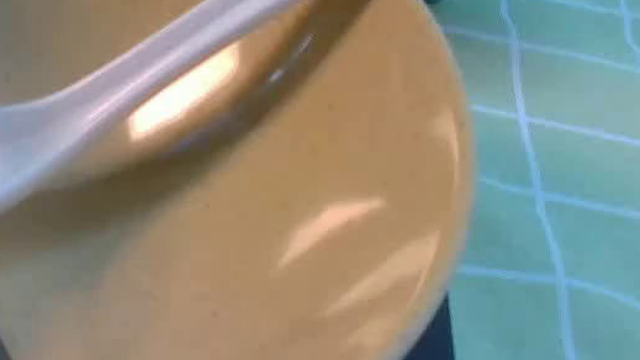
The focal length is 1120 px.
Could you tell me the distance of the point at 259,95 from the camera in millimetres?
261

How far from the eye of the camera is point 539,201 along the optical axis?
1.127 ft

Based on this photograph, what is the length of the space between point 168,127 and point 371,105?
0.055 metres

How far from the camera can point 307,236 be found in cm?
22.9

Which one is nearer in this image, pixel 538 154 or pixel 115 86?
pixel 115 86

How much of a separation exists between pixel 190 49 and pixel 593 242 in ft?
0.493

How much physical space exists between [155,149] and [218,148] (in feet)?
0.053

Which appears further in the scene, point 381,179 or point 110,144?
point 110,144

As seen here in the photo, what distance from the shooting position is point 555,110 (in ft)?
1.248

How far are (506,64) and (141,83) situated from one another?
184mm

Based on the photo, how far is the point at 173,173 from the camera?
0.262m

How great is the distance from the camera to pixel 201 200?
0.255 meters

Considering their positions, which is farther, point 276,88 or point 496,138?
point 496,138

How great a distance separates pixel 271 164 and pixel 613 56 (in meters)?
0.204

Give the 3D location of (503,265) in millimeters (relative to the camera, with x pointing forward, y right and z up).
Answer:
(318, 52, -24)

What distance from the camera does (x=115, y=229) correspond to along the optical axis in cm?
25.8

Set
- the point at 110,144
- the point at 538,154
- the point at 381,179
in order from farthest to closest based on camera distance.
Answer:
1. the point at 538,154
2. the point at 110,144
3. the point at 381,179

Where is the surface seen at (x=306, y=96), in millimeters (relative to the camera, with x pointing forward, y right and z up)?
(253, -3, 19)

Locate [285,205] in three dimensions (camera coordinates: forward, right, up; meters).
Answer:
(0.240, -0.007, -0.005)

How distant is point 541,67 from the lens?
39.8cm

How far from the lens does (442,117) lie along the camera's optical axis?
218 millimetres

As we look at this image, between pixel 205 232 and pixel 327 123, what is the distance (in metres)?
0.036

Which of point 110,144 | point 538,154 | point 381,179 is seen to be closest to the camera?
point 381,179
